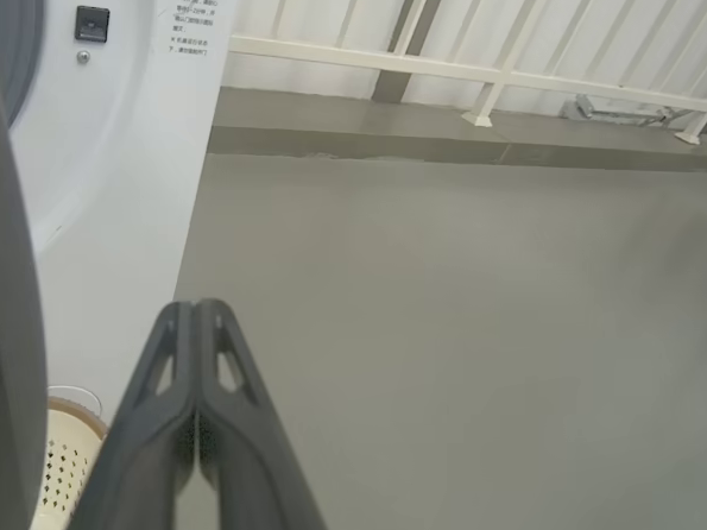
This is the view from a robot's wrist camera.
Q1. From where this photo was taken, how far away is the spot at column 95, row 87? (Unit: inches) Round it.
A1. That's 15 in.

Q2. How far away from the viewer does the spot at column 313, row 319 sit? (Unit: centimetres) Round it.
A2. Approximately 100 cm.

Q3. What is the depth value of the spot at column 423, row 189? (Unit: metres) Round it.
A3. The spot at column 423, row 189 sits about 1.62 m away.

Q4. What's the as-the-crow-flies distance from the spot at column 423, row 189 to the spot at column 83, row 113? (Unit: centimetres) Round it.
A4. Close to 129 cm.

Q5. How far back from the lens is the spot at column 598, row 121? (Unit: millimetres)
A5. About 2406 mm from the camera.

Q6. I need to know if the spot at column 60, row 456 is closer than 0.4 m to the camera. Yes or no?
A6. no

